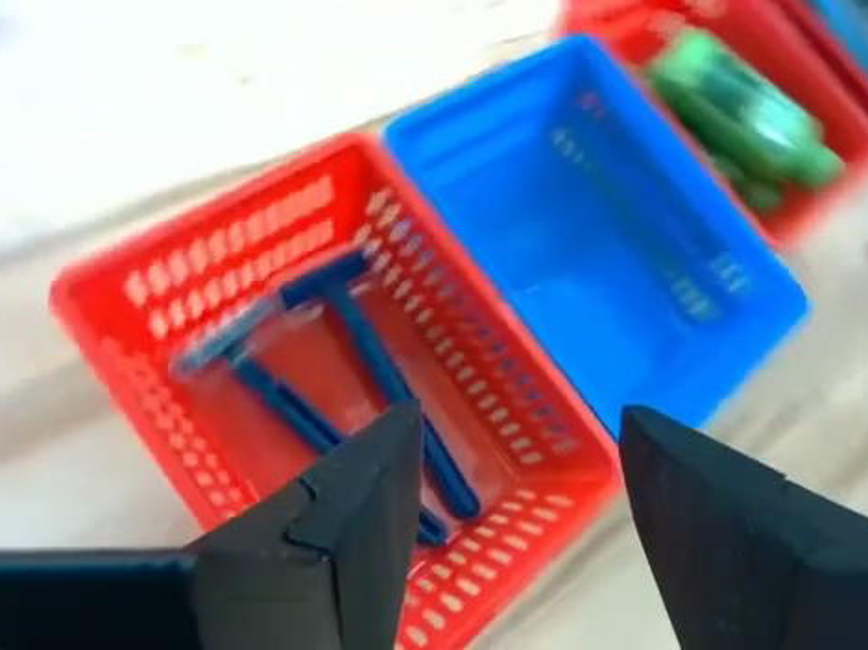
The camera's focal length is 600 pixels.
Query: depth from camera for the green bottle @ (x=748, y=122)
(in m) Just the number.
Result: 0.333
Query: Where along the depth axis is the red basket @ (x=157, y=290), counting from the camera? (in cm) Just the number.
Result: 21.0
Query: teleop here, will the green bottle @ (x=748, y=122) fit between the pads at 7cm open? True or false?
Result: true
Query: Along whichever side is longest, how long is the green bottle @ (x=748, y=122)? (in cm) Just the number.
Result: 12.2
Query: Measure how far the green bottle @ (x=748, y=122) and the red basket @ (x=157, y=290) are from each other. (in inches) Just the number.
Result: 12.2
